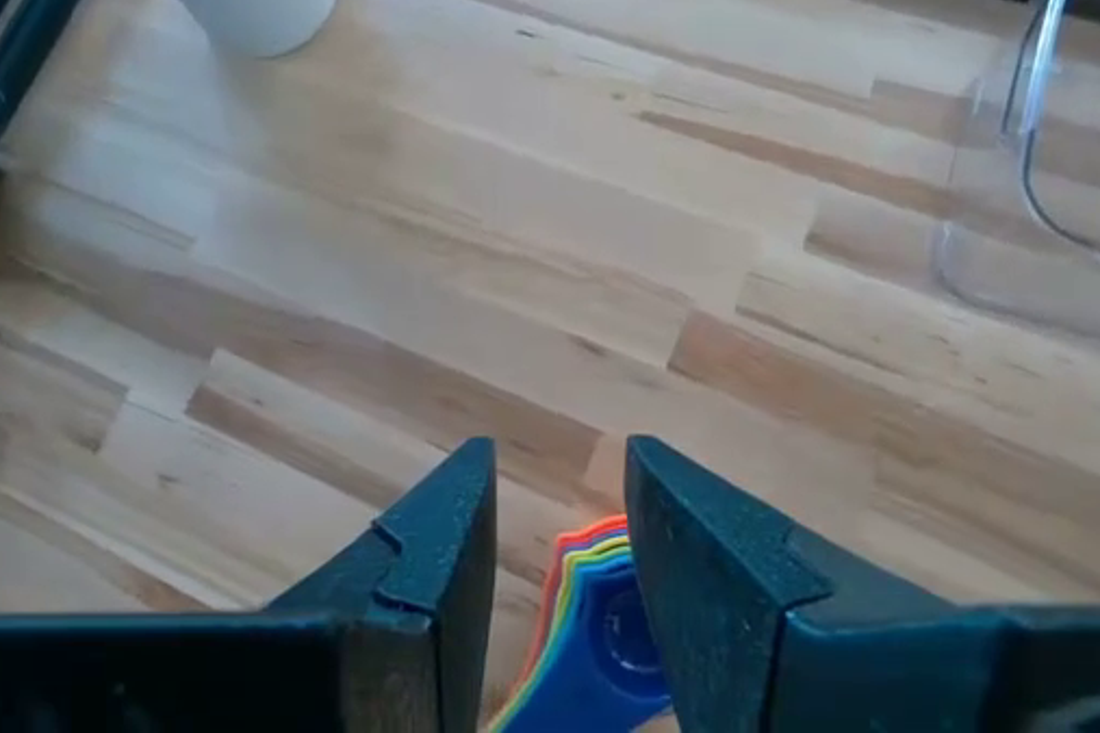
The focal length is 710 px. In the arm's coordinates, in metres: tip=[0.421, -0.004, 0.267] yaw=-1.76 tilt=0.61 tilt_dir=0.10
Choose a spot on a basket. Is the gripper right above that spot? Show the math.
Basket: pixel (1075, 148)
Where the gripper would land: (620, 488)
Error right in the image ~ 0.249 m
Error up in the image ~ 0.180 m
Image right, in the arm's axes = (cos(yaw), sin(yaw)) = (cos(-1.76), sin(-1.76)) = (-0.188, -0.982)
Image up, in the arm's axes = (-sin(yaw), cos(yaw)) = (0.982, -0.188)
Move = error right * image right + error up * image up = 0.249 * (-0.188, -0.982) + 0.180 * (0.982, -0.188) = (0.130, -0.278) m
Goal = tip + move = (0.421, -0.004) + (0.130, -0.278) = (0.551, -0.282) m
Length of the move = sqrt(0.130**2 + (-0.278)**2) = 0.307 m
Lined up (within 0.02 m)? 0.307 >= 0.02, so no
